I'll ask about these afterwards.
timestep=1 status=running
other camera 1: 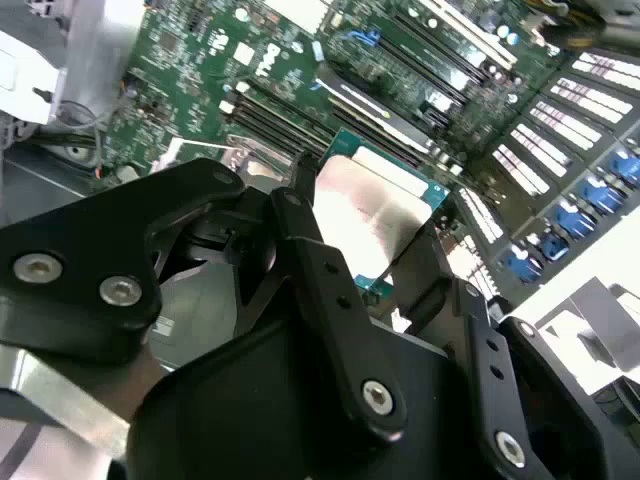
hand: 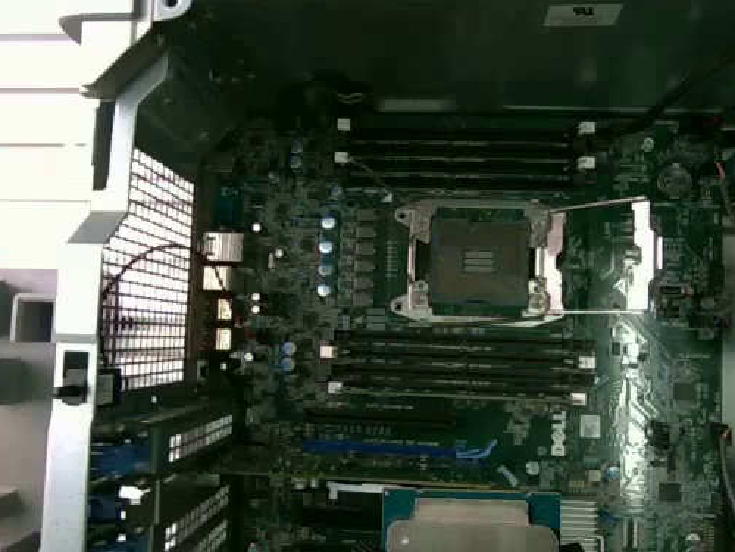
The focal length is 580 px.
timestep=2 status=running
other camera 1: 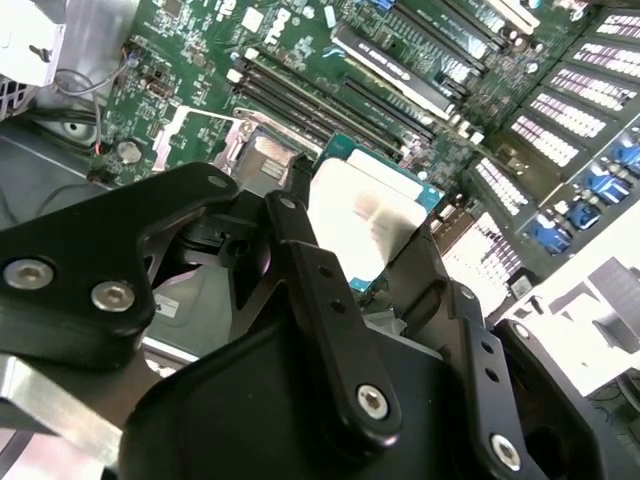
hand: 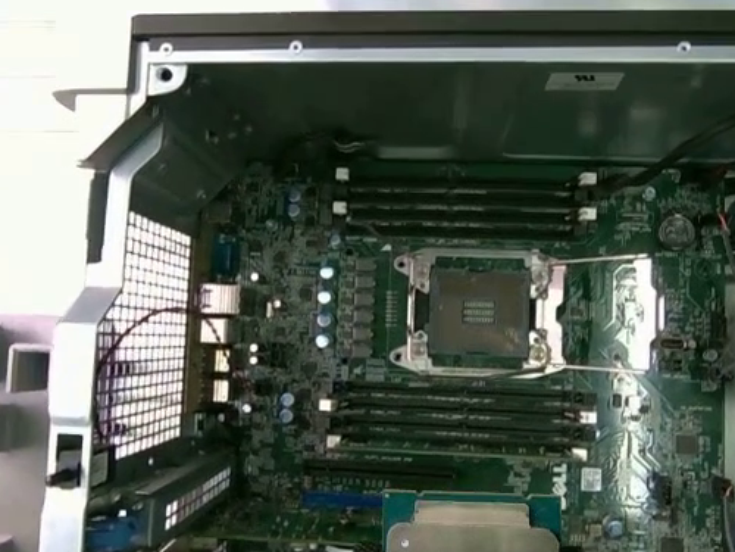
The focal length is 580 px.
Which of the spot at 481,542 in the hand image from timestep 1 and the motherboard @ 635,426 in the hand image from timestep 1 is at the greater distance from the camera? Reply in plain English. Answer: Farther: the motherboard @ 635,426 in the hand image from timestep 1
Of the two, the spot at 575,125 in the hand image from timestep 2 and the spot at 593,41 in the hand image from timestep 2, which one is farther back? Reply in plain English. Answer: The spot at 575,125 in the hand image from timestep 2 is more distant.
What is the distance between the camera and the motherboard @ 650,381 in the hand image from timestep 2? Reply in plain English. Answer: Estimated at 32.7 cm.
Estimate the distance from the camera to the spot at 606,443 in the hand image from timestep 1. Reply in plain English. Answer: Around 34.3 cm.
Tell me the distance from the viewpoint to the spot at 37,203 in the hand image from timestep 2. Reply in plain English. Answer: Its depth is about 40.6 cm.
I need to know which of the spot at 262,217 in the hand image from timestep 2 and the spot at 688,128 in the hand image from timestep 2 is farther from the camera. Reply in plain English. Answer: It would be the spot at 262,217 in the hand image from timestep 2.
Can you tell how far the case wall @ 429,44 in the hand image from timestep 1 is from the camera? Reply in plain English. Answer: About 30.2 cm from the camera.
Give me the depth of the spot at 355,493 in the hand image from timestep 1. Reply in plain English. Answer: Depth: 35.9 cm.
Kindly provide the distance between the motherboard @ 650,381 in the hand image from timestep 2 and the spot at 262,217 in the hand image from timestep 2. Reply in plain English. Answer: I'd say 25.0 cm.
